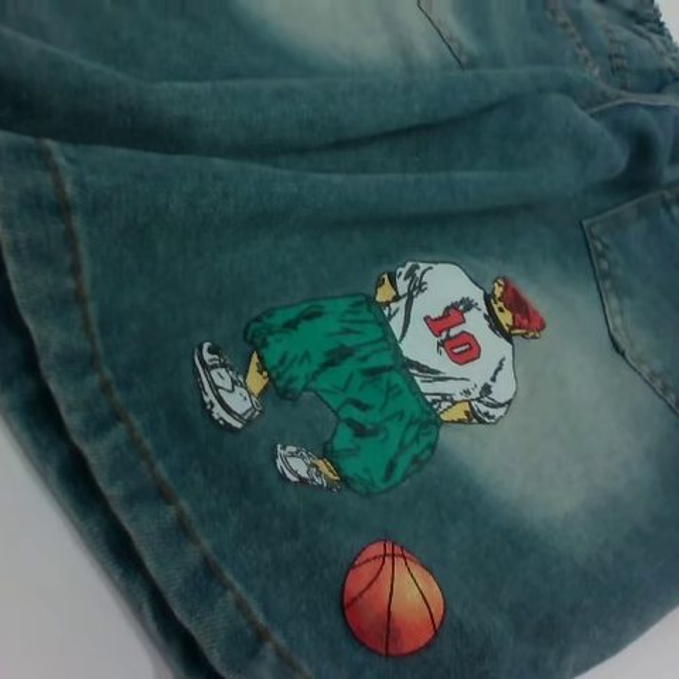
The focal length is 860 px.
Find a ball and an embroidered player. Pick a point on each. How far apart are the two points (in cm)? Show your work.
Ball: pixel (392, 597), depth ≈ 21.6 cm
Embroidered player: pixel (408, 360), depth ≈ 26.5 cm
Difference across the image ≈ 6.0 cm
Depth difference = 26.5 − 21.6 = 4.9 cm
Total distance = √(difference across the image² + depth difference²) = √(6.0² + 4.9²) = 7.7 cm
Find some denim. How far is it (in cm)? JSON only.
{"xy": [187, 169], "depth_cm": 21.5}
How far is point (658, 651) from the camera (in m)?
0.272
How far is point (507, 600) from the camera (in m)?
0.238
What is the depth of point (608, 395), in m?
0.322
